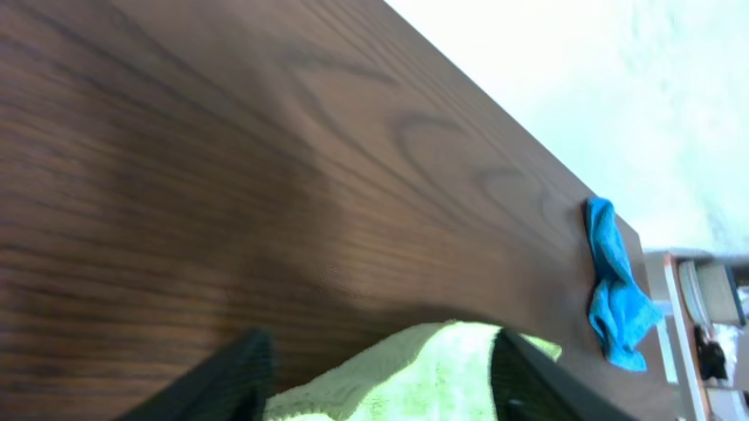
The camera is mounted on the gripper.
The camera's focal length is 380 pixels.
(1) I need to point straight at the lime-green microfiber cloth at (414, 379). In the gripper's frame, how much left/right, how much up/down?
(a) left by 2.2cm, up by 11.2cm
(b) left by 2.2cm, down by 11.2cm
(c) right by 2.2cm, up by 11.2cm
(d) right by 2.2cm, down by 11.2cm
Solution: d
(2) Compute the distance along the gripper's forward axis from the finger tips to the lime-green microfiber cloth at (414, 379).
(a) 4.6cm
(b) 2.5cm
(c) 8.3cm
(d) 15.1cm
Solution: c
